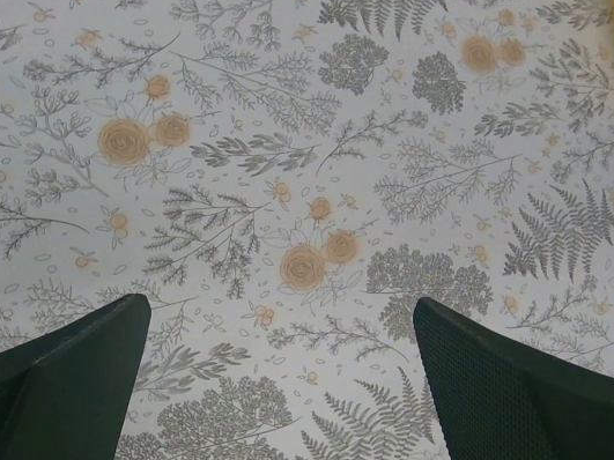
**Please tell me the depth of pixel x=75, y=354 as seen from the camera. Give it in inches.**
It's roughly 3.8 in from the lens.

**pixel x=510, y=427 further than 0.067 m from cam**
Yes

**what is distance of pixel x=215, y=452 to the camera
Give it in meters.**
0.353 m from the camera.

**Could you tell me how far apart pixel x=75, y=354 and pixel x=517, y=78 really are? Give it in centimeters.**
About 50.8 cm apart.

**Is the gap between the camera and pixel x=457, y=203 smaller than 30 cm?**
No

